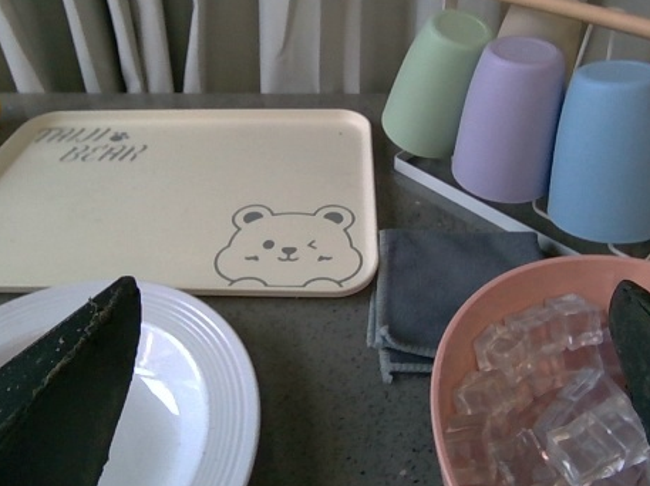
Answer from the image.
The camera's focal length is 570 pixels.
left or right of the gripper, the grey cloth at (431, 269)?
right
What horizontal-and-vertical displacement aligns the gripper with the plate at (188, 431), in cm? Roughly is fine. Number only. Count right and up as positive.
-9, -22
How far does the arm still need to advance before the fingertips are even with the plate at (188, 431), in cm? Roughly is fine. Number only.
13
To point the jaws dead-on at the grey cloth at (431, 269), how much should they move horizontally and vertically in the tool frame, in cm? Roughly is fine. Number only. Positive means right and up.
7, -20
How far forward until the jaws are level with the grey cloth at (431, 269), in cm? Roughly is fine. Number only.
24
